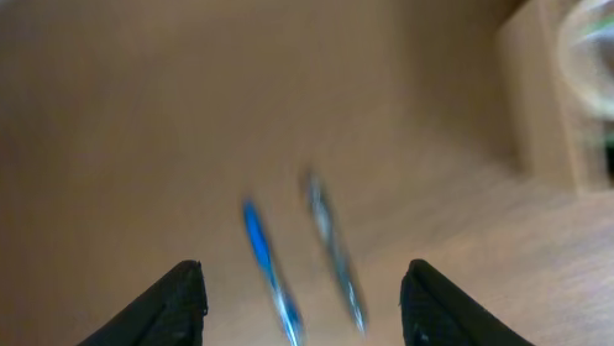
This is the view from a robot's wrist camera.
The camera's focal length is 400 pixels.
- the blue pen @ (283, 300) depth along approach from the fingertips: 180 mm
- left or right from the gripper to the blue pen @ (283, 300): Left
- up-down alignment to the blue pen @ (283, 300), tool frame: Down by 207 mm
